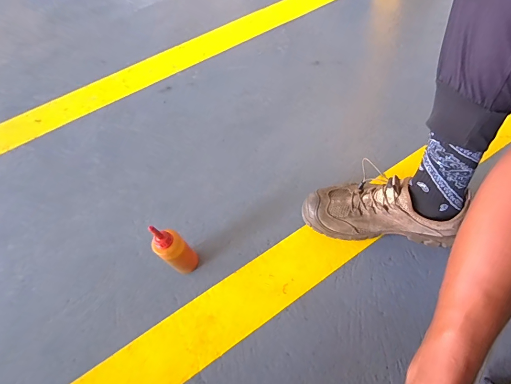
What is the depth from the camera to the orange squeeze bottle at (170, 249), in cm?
52.9
